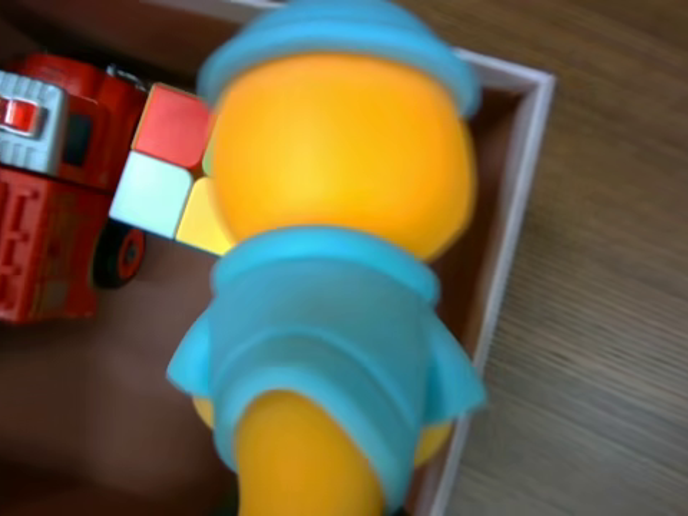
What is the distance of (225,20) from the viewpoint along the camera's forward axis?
128 mm

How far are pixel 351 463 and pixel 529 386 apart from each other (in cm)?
17.2

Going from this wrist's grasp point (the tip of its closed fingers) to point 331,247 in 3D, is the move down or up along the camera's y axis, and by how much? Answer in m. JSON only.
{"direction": "up", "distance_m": 0.037}

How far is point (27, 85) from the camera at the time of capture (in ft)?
0.45

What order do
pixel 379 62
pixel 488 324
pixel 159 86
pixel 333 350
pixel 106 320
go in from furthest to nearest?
pixel 106 320, pixel 159 86, pixel 488 324, pixel 379 62, pixel 333 350

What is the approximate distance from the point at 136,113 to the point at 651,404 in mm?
252

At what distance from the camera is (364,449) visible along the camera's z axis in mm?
65

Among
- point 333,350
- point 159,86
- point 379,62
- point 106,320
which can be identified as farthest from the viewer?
point 106,320

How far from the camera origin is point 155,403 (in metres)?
0.21

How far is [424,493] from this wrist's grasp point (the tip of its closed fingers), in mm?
47

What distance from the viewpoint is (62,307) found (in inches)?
6.22

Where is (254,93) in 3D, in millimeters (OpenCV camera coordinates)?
(-20, -36, 100)

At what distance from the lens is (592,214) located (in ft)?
0.70

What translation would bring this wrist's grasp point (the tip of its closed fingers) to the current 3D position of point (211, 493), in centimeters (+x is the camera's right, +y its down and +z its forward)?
(-5.5, 7.3, 11.4)

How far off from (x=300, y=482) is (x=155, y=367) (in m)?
0.17

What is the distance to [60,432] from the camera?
205 mm

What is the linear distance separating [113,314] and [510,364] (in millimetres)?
181

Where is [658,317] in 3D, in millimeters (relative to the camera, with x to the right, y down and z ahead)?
(142, 27, 217)

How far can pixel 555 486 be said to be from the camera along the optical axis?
21.6 cm

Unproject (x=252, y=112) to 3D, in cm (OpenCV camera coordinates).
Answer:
(-2.0, -3.1, 9.9)

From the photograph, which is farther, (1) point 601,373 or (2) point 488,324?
(1) point 601,373

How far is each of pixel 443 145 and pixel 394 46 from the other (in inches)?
0.89

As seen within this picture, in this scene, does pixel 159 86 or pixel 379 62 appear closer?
pixel 379 62

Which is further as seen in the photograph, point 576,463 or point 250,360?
point 576,463

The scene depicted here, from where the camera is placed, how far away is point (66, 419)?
205 mm

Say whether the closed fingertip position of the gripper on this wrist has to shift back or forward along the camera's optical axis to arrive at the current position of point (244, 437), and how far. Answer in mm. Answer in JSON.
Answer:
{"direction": "back", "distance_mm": 29}

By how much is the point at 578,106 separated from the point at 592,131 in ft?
0.04
